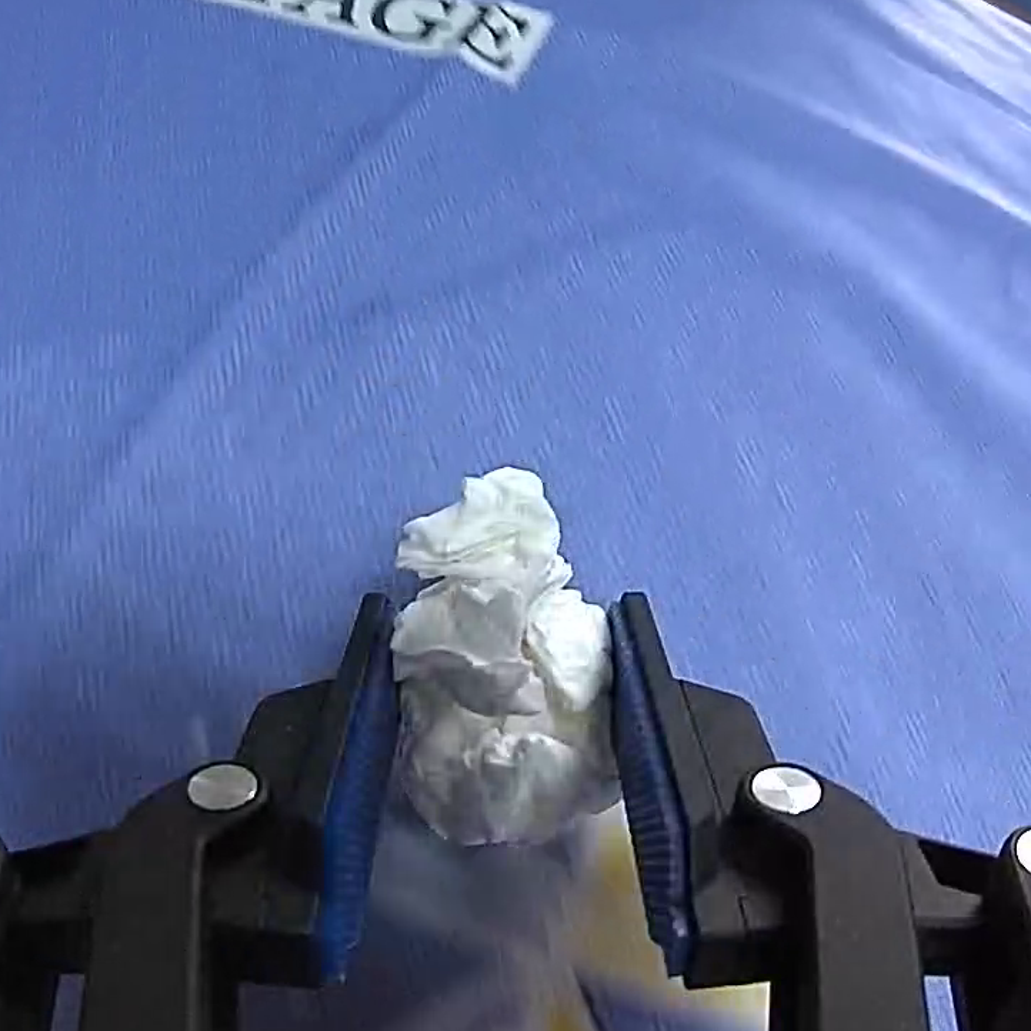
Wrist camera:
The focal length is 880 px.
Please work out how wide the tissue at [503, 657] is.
2.6cm
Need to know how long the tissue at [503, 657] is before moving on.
4.6cm
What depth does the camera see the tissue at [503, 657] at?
9.7cm
